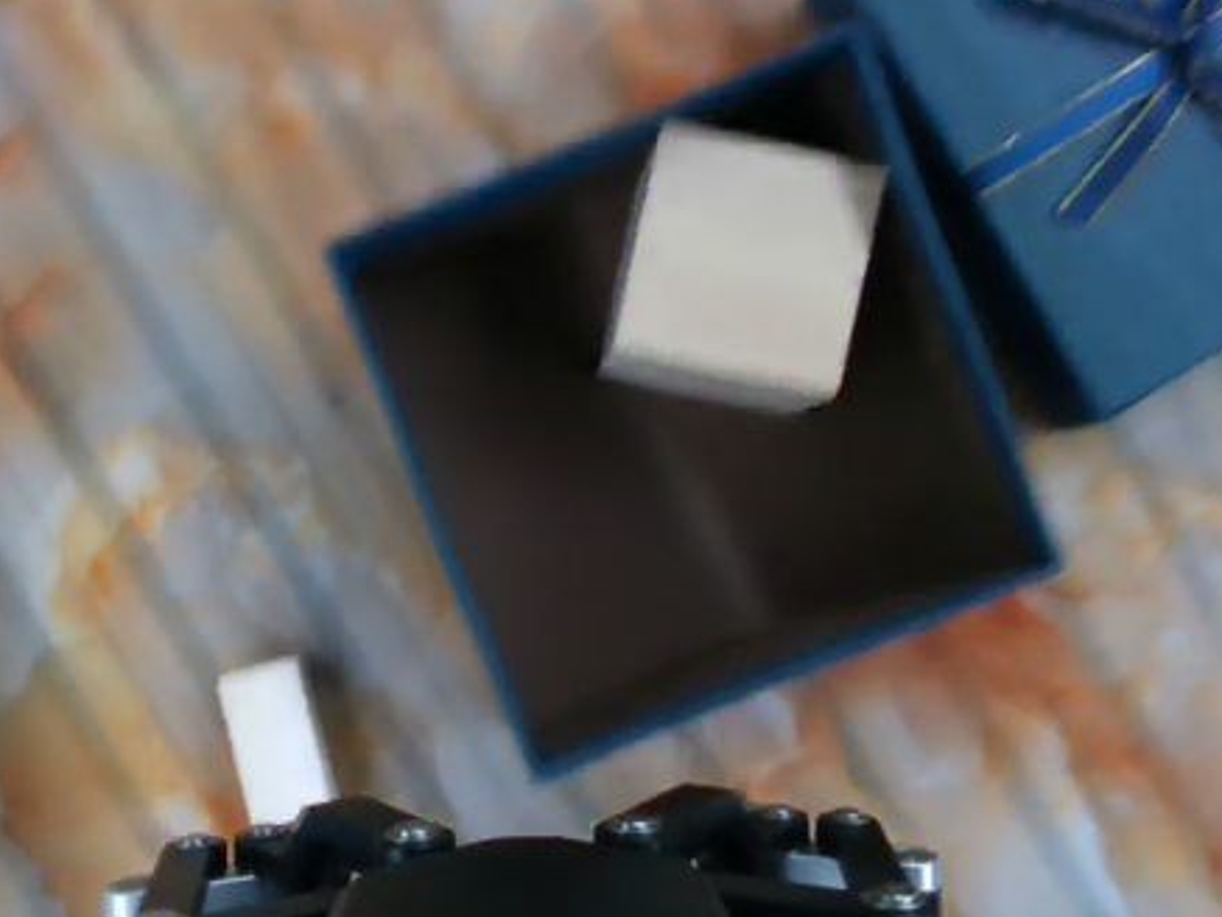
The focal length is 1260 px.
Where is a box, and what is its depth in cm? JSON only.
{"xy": [694, 546], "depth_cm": 38.9}
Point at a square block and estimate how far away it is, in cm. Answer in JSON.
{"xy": [750, 247], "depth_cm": 32.9}
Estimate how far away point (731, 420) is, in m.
0.388
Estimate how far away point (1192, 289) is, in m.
0.357
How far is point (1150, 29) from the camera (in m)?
0.353
